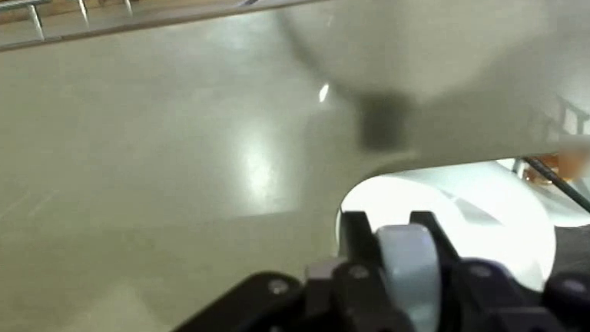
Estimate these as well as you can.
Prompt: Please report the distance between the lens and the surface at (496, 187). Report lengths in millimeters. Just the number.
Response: 364

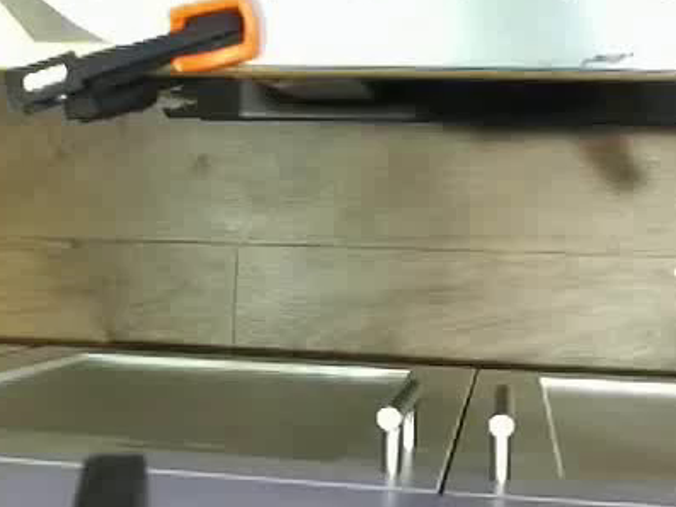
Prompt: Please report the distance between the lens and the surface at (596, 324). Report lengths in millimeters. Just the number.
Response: 1247

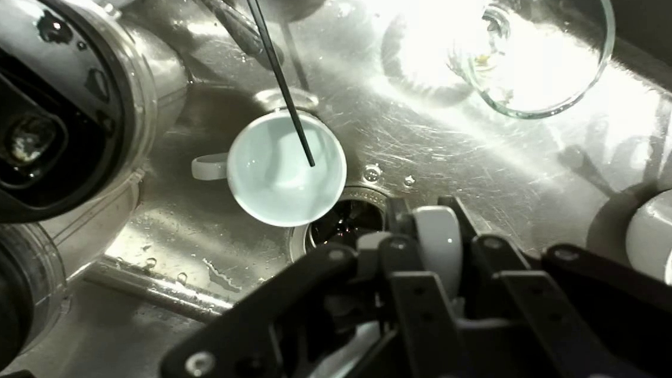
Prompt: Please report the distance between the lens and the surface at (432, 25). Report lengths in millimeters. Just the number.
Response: 356

